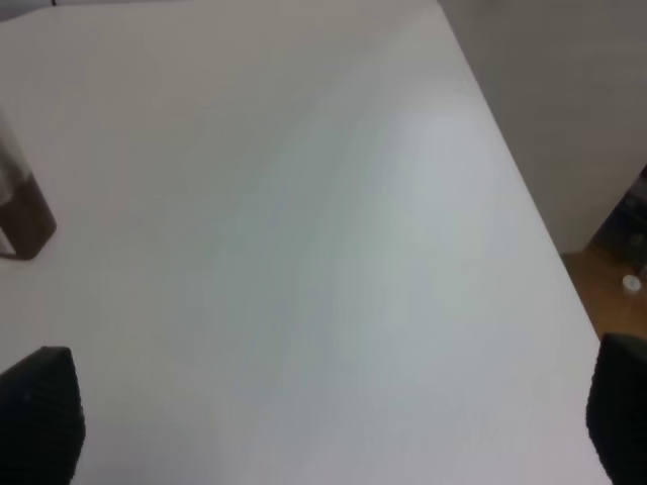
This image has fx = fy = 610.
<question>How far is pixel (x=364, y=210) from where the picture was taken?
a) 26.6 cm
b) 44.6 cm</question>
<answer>b)</answer>
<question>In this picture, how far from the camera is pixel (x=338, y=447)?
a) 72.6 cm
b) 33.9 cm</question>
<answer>b)</answer>
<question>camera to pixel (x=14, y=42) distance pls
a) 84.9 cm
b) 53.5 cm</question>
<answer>b)</answer>
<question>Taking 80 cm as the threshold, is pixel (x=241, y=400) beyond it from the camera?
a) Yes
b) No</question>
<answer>b)</answer>
